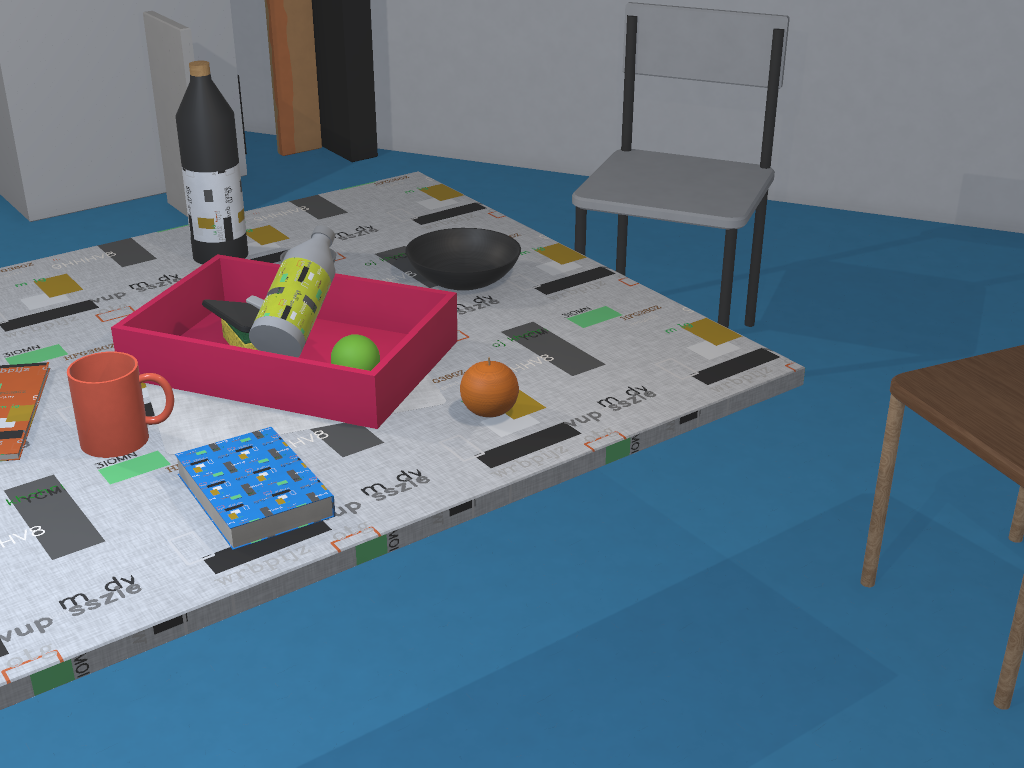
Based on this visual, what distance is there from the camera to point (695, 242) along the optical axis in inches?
163.55

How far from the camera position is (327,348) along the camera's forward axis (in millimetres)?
1799

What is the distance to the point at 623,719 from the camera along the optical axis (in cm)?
225.4

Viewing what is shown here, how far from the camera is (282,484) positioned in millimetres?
1450

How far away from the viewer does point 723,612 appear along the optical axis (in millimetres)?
2512

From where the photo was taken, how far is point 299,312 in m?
1.640

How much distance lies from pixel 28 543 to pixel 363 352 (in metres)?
0.479

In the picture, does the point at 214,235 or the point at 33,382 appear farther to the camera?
the point at 214,235

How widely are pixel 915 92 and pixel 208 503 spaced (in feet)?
10.972

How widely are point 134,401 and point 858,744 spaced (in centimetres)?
136.3

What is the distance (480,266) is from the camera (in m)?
2.044

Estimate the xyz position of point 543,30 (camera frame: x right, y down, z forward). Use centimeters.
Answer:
(11.0, -123.0, 451.7)

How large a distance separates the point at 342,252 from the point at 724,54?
5.208ft

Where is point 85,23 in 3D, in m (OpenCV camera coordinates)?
(-1.361, -1.151, 4.144)

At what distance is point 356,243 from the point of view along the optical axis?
7.021 feet

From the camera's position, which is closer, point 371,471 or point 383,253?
point 371,471

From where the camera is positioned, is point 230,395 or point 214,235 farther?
point 214,235
